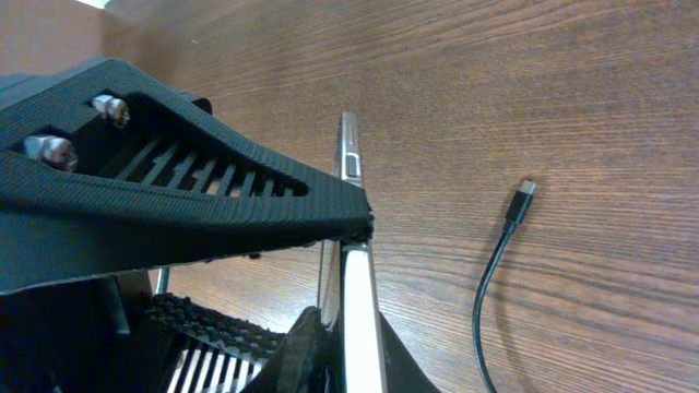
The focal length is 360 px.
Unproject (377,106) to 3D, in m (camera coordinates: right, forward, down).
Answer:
(0.024, 0.278, -0.070)

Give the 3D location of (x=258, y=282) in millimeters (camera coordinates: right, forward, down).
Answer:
(-91, 365, 89)

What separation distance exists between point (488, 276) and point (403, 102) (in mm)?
136

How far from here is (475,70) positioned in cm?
23.0

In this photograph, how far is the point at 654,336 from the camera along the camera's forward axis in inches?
6.69

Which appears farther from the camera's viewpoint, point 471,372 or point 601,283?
point 471,372

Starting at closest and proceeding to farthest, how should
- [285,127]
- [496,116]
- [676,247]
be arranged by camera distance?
[676,247] < [496,116] < [285,127]

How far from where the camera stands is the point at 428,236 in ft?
0.810

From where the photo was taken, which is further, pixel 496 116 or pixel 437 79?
pixel 437 79

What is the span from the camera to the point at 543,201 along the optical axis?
0.202 meters

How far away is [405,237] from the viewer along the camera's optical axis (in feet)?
0.848

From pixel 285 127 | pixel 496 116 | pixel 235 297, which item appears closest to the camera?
pixel 496 116

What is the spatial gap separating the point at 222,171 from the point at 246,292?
1.048 feet

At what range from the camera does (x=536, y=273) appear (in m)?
0.203

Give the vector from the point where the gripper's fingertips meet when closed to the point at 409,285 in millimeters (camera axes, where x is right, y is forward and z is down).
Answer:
(45, 160, 30)

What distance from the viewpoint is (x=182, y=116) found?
0.285 ft

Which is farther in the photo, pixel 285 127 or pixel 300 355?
pixel 285 127

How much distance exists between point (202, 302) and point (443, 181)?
33.9cm

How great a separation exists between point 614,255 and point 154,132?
213mm

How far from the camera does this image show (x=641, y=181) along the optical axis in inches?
6.88

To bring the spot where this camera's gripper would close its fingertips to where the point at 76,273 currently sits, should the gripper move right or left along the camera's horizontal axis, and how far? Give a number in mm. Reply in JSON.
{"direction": "left", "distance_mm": 44}

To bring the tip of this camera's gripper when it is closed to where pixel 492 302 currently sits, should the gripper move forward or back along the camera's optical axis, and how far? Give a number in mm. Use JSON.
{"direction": "forward", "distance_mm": 124}

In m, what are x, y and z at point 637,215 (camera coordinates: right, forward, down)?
(0.146, 0.176, 0.010)

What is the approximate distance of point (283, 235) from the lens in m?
0.074

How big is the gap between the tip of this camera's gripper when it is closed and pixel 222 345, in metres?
0.064

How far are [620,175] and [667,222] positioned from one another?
29 millimetres

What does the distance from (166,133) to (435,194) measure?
0.622ft
